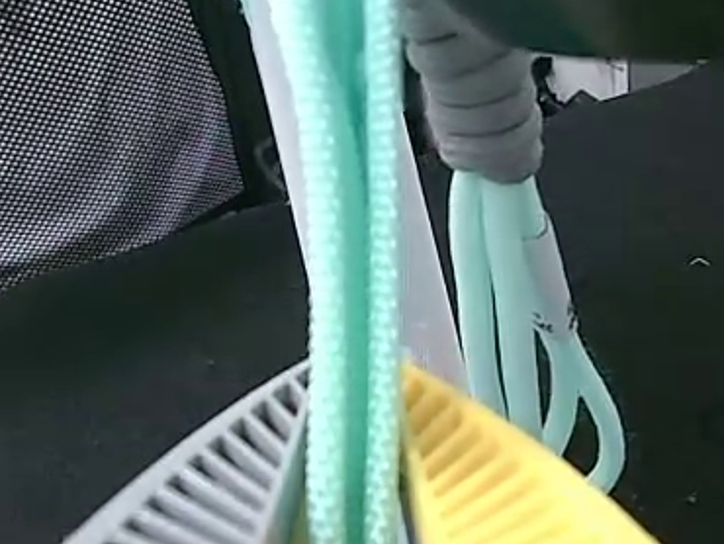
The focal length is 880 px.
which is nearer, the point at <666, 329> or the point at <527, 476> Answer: The point at <527, 476>.
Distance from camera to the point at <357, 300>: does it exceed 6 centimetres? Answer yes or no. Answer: Yes.
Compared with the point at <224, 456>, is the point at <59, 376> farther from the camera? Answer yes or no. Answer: Yes.
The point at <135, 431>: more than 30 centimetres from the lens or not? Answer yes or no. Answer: Yes.
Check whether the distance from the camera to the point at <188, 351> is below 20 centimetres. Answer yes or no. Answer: No.
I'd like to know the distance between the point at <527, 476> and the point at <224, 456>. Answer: 3.7 centimetres.
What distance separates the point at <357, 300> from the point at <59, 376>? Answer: 38.2 centimetres.
